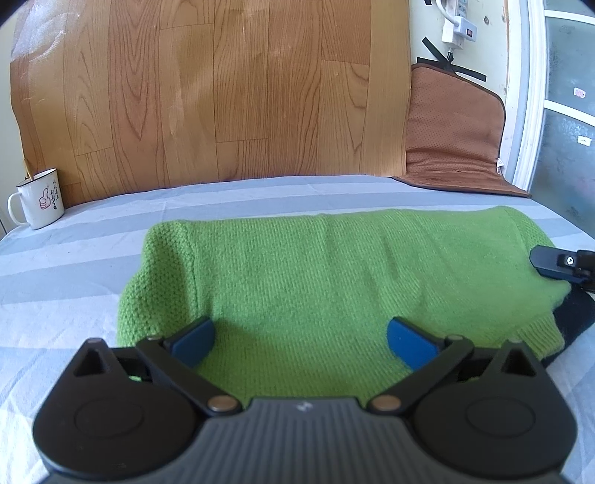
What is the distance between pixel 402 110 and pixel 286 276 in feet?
1.479

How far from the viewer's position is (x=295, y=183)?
1.448ft

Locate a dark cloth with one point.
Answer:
(574, 317)

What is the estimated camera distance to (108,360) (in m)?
0.068

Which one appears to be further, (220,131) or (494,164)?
(494,164)

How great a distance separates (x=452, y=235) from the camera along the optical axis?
0.670 ft

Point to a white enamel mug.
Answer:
[38,203]

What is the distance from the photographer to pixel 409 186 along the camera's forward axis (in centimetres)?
45.2

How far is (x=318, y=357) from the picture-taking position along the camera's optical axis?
0.134 metres

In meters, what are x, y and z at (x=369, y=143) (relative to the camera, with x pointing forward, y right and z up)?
(0.483, 0.123, 0.209)

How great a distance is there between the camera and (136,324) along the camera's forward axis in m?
0.125

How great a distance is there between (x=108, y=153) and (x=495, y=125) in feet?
2.774

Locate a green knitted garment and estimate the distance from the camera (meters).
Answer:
(297, 268), 0.170 meters

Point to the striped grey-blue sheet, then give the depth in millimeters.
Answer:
[74,268], 218 millimeters

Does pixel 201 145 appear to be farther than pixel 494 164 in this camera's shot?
No

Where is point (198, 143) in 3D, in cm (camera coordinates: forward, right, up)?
(40.3, -17.0, 18.1)

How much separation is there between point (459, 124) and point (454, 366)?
60.4cm

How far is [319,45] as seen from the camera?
0.361m

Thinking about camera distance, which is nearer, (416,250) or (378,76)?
(416,250)

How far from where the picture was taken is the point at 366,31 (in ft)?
1.162

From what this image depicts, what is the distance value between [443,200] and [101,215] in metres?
0.526

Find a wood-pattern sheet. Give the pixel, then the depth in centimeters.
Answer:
(222, 93), 36.9 centimeters
